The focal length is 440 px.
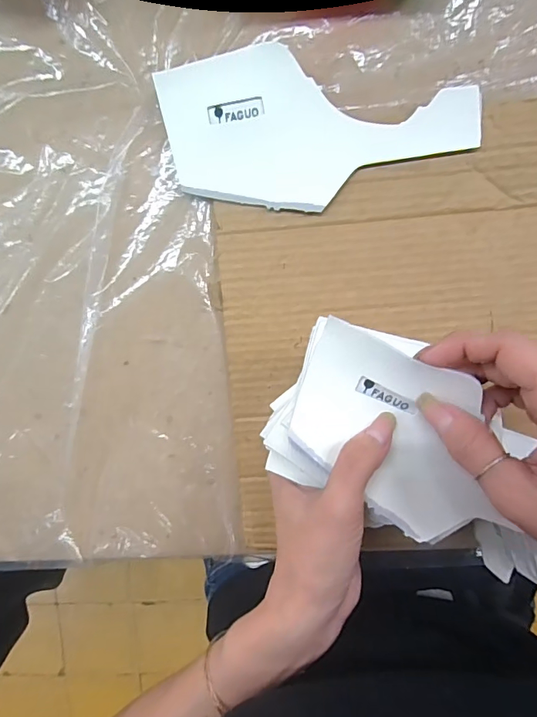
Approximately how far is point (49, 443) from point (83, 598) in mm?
1010

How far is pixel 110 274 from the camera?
0.298 metres

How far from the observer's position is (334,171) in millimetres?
281

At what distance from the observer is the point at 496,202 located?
0.284m

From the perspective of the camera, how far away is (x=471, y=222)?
0.287 metres

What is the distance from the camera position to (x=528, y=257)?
28.8cm

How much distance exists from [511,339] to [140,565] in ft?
3.671

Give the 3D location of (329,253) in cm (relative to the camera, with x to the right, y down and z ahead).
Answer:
(4.1, -7.0, 29.3)

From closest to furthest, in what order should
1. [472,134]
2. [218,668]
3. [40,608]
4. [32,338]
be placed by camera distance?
[218,668], [472,134], [32,338], [40,608]

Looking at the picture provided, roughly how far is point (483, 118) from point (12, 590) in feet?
1.814

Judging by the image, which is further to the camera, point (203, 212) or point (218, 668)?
point (203, 212)

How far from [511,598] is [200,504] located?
25.0 centimetres

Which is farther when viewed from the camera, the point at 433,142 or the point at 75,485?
the point at 75,485

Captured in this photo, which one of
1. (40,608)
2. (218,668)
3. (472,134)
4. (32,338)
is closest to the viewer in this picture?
(218,668)

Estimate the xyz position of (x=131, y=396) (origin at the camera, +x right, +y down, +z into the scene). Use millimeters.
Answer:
(-97, 27, 313)

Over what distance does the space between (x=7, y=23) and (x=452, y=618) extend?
1.597ft

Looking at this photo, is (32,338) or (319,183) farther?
(32,338)

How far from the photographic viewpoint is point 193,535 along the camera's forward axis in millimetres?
323

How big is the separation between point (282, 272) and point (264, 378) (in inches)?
2.87

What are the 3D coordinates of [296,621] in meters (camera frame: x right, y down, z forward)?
(0.014, 0.134, 0.226)

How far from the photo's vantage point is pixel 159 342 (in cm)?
30.3

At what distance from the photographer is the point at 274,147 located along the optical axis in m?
0.281

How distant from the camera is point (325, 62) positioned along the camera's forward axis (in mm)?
282
